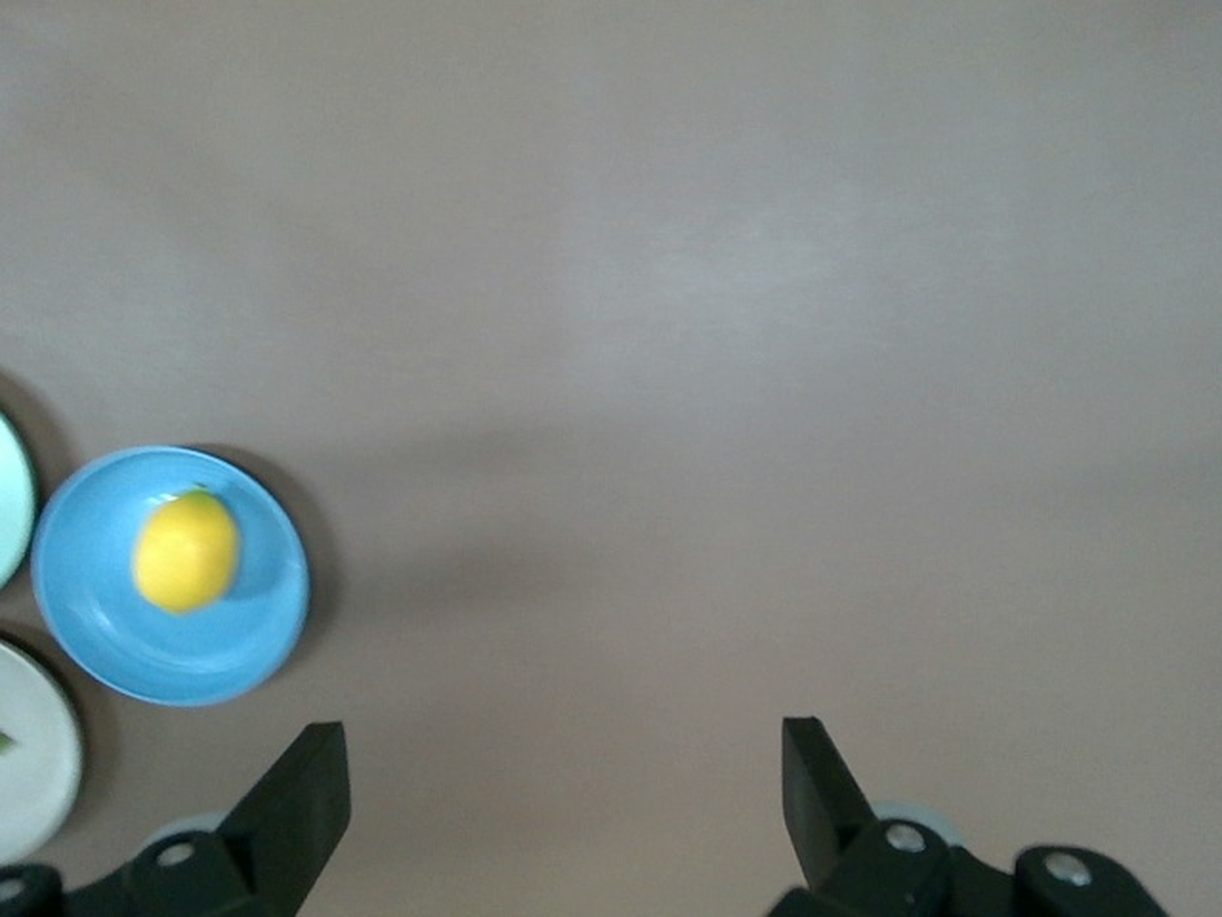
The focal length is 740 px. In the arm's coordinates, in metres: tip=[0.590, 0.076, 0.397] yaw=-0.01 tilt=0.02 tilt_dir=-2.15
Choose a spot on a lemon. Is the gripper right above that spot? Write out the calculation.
Lemon: pixel (184, 558)
Spot straight below the gripper: (601, 470)
Error right in the picture: about -0.288 m
Error up in the picture: about -0.049 m
Picture right, in the arm's axes = (cos(yaw), sin(yaw)) = (cos(-0.01), sin(-0.01)) = (1.000, -0.010)
Picture up, in the arm's axes = (-sin(yaw), cos(yaw)) = (0.010, 1.000)
Move = error right * picture right + error up * picture up = -0.288 * (1.000, -0.010) + (-0.049) * (0.010, 1.000) = (-0.288, -0.046) m
Goal = tip + move = (0.590, 0.076) + (-0.288, -0.046) = (0.302, 0.030) m
Distance to move = sqrt((-0.288)^2 + (-0.046)^2) = 0.292 m
Lined up (within 0.02 m)? 0.292 >= 0.02, so no
